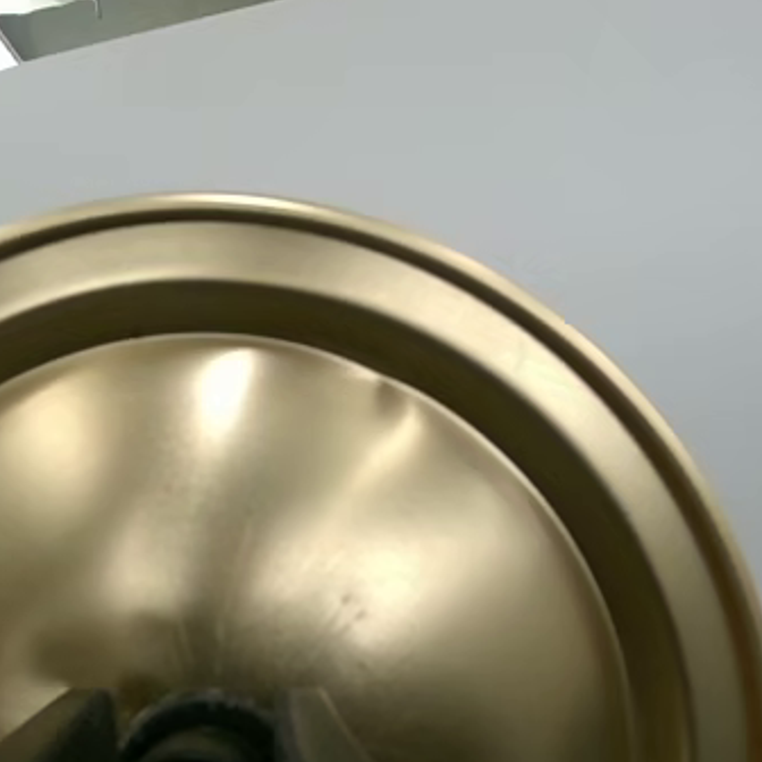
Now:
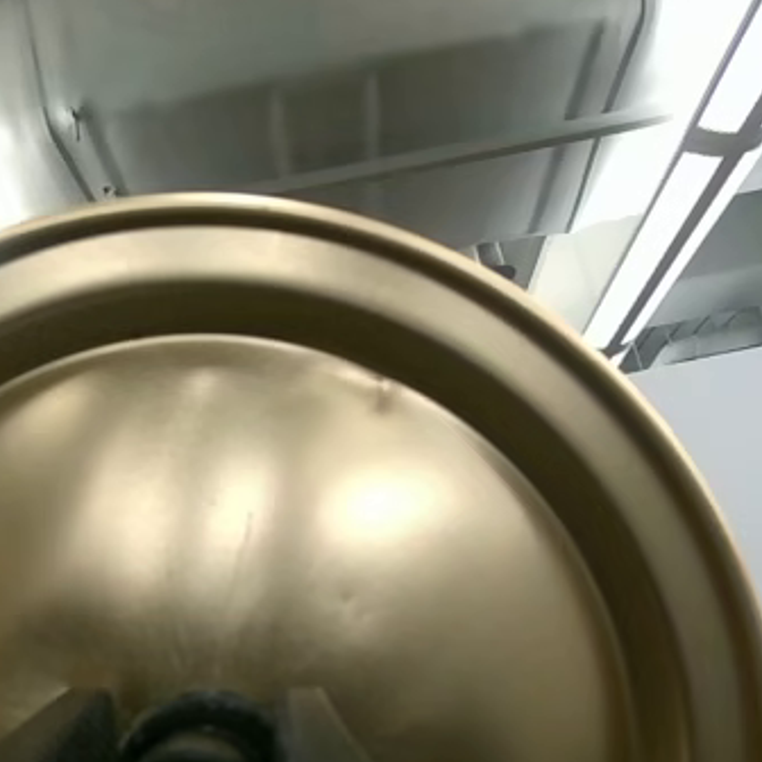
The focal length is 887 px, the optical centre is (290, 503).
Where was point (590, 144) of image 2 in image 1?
out of view
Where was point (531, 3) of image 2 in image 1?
out of view
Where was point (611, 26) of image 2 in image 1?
out of view
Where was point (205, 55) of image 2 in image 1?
out of view
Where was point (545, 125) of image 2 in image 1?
out of view
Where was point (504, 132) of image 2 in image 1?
out of view
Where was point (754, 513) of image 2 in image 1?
out of view
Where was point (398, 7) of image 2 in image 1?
out of view
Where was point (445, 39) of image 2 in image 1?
out of view
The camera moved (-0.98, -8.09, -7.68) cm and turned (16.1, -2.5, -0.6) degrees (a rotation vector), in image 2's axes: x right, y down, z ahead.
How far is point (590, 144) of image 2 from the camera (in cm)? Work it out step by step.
Match in image 1: out of view, so can't triangulate
Depth by eye ≈ 245.3 cm
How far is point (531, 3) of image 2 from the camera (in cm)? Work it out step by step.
Match in image 1: out of view, so can't triangulate
Depth by eye ≈ 196.8 cm
